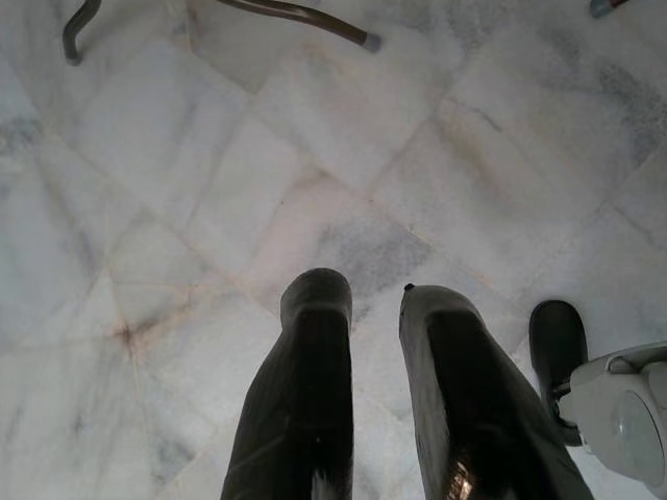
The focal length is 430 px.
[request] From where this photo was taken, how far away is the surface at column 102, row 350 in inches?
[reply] Maybe 33.2 inches.
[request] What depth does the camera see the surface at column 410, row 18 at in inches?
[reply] Roughly 27.6 inches.
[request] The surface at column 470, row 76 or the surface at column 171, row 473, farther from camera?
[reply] I think the surface at column 171, row 473.
